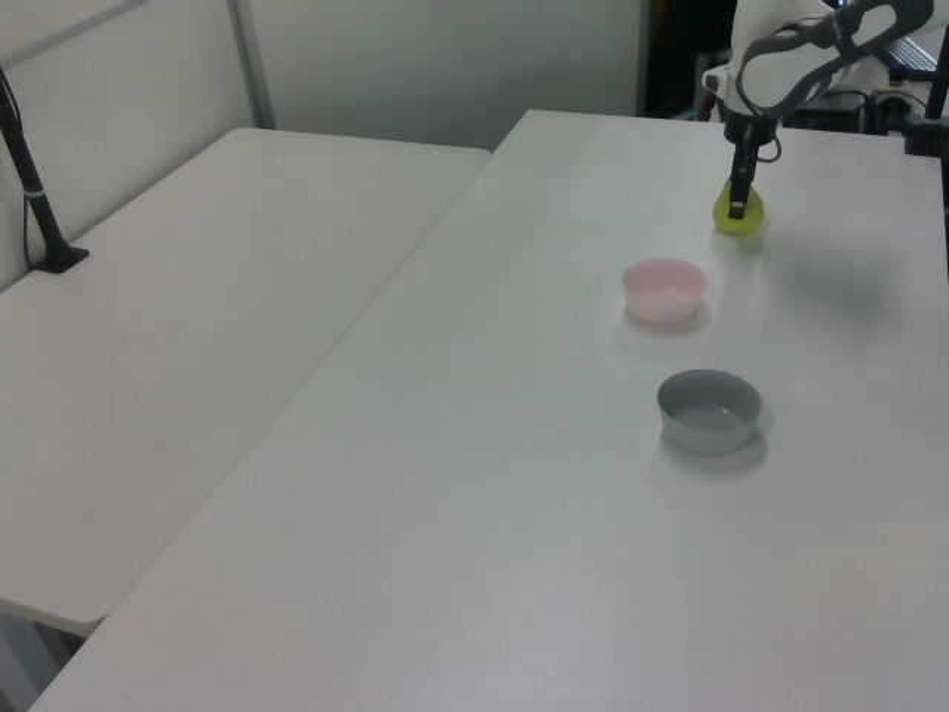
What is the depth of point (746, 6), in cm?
120.2
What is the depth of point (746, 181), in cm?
133.1
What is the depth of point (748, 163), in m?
1.342
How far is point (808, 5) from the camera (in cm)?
117.1
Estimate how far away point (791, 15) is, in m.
1.185
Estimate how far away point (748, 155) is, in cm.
133.4
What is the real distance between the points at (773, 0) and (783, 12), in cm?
2.1
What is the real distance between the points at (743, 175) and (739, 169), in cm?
1.1
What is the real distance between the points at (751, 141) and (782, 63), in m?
0.216
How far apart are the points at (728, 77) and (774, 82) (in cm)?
16.6
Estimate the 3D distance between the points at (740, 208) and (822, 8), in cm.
31.4
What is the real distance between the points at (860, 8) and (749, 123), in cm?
29.7
